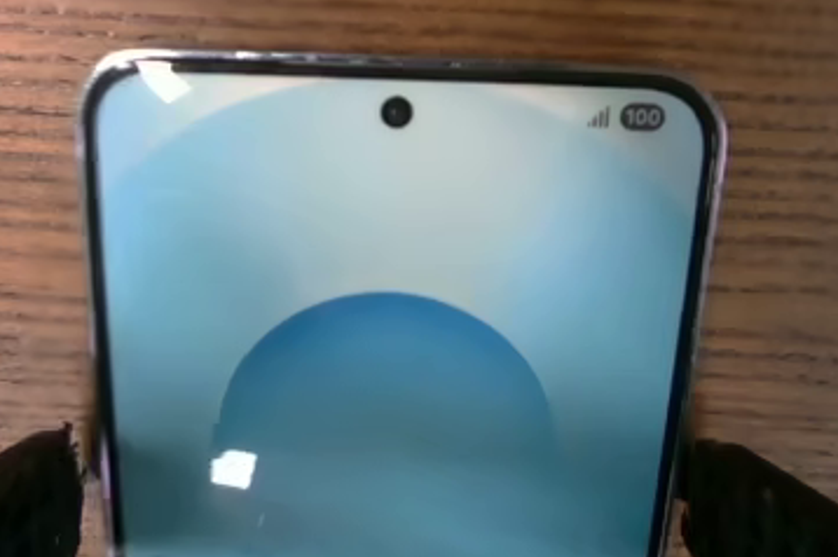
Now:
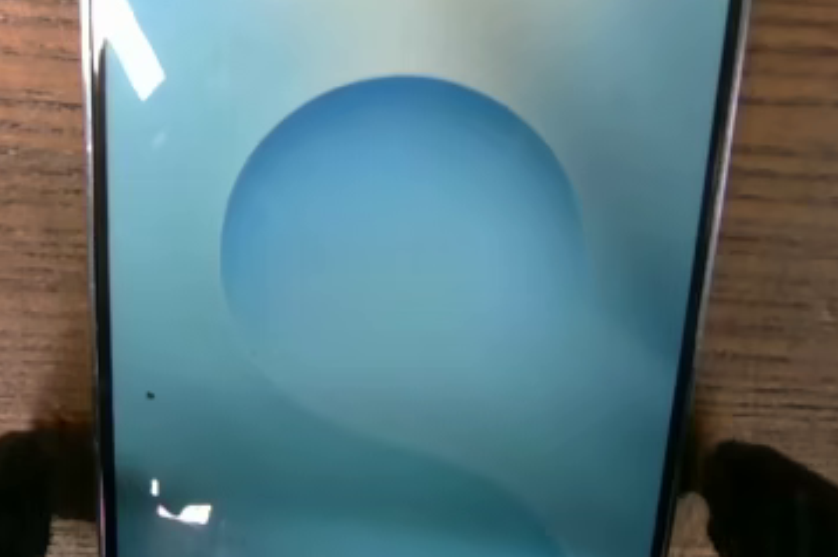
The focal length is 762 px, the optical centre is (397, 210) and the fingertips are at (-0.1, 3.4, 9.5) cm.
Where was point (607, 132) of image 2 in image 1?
[576, 348]
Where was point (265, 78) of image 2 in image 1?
[251, 293]
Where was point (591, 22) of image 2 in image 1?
[559, 243]
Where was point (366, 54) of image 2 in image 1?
[346, 273]
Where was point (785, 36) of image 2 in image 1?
[750, 228]
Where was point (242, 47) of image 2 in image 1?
[228, 265]
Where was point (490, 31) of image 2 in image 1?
[463, 251]
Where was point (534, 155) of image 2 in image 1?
[510, 361]
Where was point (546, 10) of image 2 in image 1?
[516, 233]
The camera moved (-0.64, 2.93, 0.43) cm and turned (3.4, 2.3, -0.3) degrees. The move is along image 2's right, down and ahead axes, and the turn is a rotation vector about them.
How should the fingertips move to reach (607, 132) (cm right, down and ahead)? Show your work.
Match in image 1: (576, 348)
Lens distortion: small
Corrected for the turn = (576, 348) rotated by (-3.4, -2.3, 0.3) degrees = (545, 395)
Parallax in y = 395 - 132 = 263 px
Pixels from centre = 395 - 210 = 185 px
Depth = (focal length * move down - pixels from centre * move ahead) / parallax = (762 * 2.93 - 185 * 0.43) / 263 = (2232.66 - 79.55) / 263 = 2153.11 / 263 = 8.2 cm
Right of the camera = (x - centre x) * depth / focal length = (607 - 397) * 8.2 / 762 = 2.3 cm
Down from the camera = (y - centre y) * depth / focal length = (132 - 210) * 8.2 / 762 = -0.8 cm
Offset = (right, down, depth) - fingertips = (2.3, -0.8, 8.2) - (-0.1, 3.4, 9.5) = (2.4, -4.2, -1.3) cm
Between the fingers? no
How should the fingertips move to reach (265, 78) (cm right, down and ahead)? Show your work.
Match in image 1: (251, 293)
Lens distortion: small
Corrected for the turn = (251, 293) rotated by (-3.4, -2.3, 0.3) degrees = (217, 339)
Parallax in y = 339 - 78 = 261 px
Pixels from centre = 339 - 210 = 129 px
Depth = (focal length * move down - pixels from centre * move ahead) / parallax = (762 * 2.93 - 129 * 0.43) / 261 = (2232.66 - 55.47) / 261 = 2177.19 / 261 = 8.3 cm
Right of the camera = (x - centre x) * depth / focal length = (265 - 397) * 8.3 / 762 = -1.4 cm
Down from the camera = (y - centre y) * depth / focal length = (78 - 210) * 8.3 / 762 = -1.4 cm
Offset = (right, down, depth) - fingertips = (-1.4, -1.4, 8.3) - (-0.1, 3.4, 9.5) = (-1.3, -4.8, -1.2) cm
Between the fingers? no
